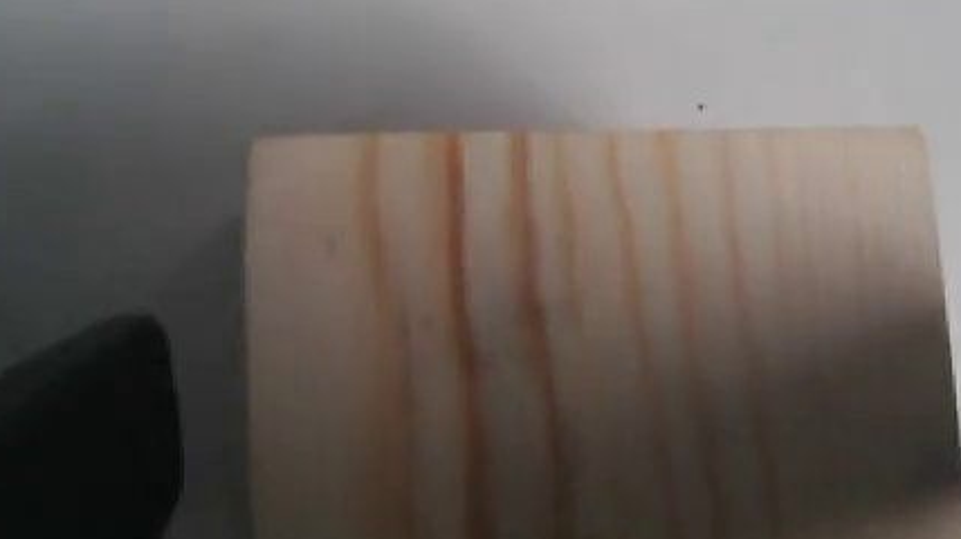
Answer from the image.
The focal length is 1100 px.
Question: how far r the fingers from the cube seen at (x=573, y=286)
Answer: 2.2 cm

